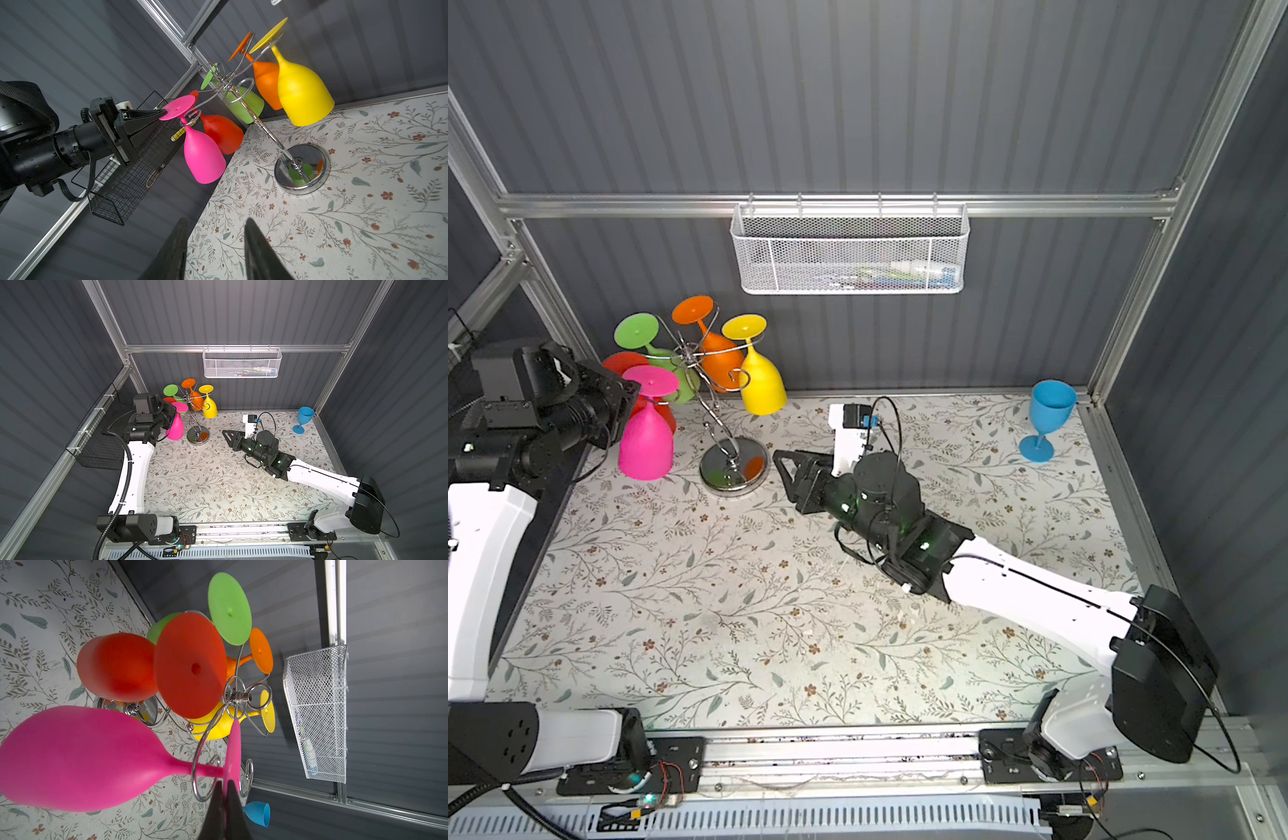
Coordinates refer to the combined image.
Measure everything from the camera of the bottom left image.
I'd like to know the distance between the point at (356, 591) and the point at (320, 771). In centimetres, please.

About 45.4 cm, straight-line.

From the camera's point of view, how much farther is the point at (274, 822) than the point at (320, 771) (centimetres)?

Approximately 32.5 cm.

Which is at less depth: the point at (343, 665) or the point at (356, 591)?

The point at (356, 591), it seems.

How much distance separates the camera from the point at (68, 638) (centimetres)?

31.5 cm.

Find the real distance, not the image one, between the point at (68, 638) and the point at (70, 804). In centimetres, please.

It comes to 34.9 cm.

From where this photo was taken, how far away is the point at (70, 804) (centimetres)?

Its depth is about 10.6 cm.

